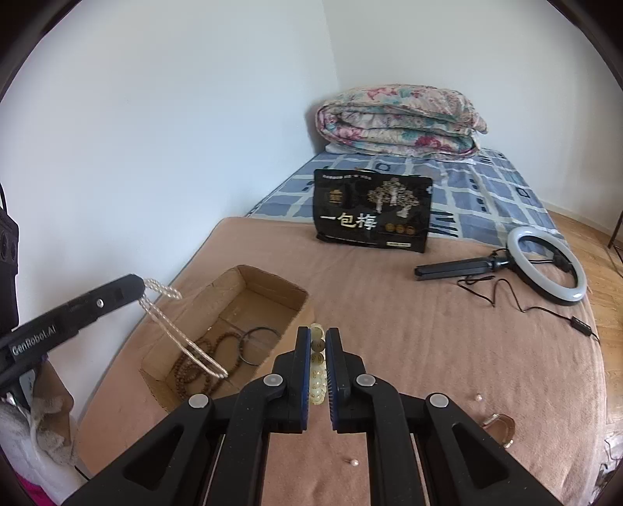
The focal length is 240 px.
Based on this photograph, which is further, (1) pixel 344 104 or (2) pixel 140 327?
(1) pixel 344 104

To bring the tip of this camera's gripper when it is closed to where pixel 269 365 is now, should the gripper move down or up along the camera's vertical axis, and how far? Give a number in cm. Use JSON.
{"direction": "down", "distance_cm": 8.3}

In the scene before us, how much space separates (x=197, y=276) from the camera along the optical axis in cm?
50.6

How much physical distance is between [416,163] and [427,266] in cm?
65.8

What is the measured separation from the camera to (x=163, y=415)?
0.911 feet

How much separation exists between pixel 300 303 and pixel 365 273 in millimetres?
142

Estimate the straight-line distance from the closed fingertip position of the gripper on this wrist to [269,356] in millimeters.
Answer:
175

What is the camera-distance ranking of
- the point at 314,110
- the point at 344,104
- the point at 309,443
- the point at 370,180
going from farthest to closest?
the point at 314,110, the point at 344,104, the point at 370,180, the point at 309,443

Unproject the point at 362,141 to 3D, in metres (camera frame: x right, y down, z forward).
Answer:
(0.214, -0.569, 0.929)

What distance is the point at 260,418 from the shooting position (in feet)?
0.200

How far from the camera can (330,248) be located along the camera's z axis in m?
0.504

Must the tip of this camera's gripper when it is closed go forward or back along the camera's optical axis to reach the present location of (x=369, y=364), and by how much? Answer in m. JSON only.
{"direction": "forward", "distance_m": 0.183}

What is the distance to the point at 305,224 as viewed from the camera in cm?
57.6

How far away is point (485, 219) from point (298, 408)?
68.6 cm

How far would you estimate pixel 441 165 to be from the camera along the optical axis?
81.4 centimetres

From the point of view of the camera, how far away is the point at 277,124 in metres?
0.770

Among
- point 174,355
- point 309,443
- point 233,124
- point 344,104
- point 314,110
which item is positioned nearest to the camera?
point 309,443

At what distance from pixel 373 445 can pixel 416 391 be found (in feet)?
0.889

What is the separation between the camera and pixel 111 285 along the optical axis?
0.398ft

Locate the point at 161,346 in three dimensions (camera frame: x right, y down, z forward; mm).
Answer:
(-246, 124, 317)

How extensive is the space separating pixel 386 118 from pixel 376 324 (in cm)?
88.8

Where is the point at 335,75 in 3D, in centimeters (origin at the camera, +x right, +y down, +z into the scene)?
(13.3, -116.8, 108.0)

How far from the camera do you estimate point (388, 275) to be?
42.6cm

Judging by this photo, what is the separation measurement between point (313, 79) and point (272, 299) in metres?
1.093

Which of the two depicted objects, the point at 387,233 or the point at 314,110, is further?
the point at 314,110

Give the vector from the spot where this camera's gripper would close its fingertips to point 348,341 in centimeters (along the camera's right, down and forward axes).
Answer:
(5.1, 6.9, 21.6)
